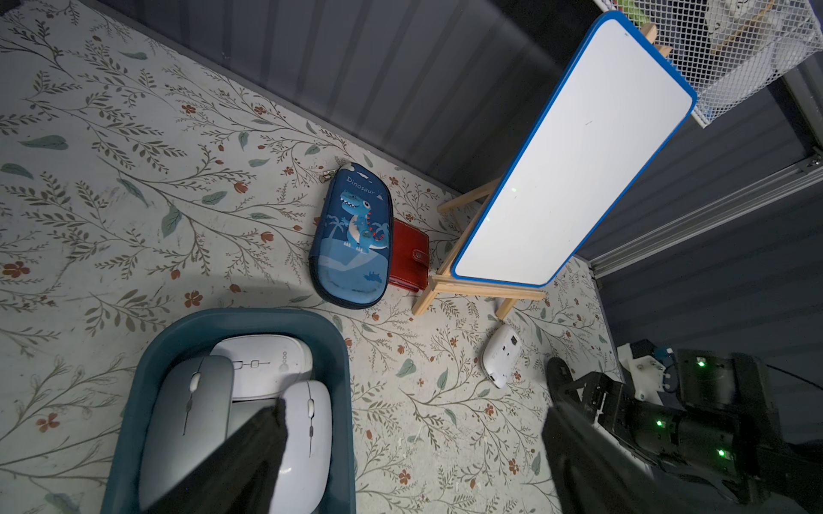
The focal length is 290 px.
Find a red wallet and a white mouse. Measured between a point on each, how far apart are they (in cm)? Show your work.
Red wallet: at (409, 247), depth ≈ 46.5 cm
White mouse: at (504, 347), depth ≈ 46.9 cm
Difference in the image plane ≈ 21.6 cm
Depth difference = 46.9 − 46.5 = 0.4 cm
Total distance = √(difference in the image plane² + depth difference²) = √(21.6² + 0.4²) = 21.6 cm
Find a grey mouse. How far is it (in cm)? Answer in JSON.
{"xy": [190, 414], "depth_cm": 23.1}
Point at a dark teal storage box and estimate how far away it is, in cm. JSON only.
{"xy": [193, 336], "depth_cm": 26.1}
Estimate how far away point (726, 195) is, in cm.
63.2
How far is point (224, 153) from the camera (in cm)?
39.3
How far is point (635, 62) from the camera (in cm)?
28.5
